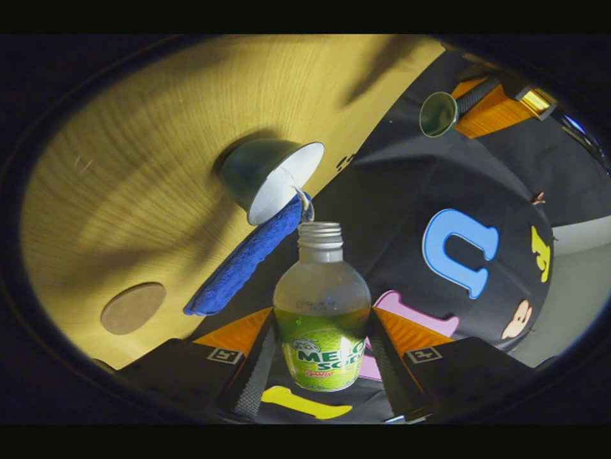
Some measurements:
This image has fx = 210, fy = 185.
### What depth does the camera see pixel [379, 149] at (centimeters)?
The camera is 51.3 cm from pixel [379, 149].

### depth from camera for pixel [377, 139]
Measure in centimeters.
It's roughly 50.5 cm from the lens.

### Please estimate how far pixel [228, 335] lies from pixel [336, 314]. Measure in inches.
~2.4 in

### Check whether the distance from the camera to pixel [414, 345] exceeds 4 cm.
yes

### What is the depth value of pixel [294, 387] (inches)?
I'd estimate 12.7 in.

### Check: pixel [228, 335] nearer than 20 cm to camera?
yes

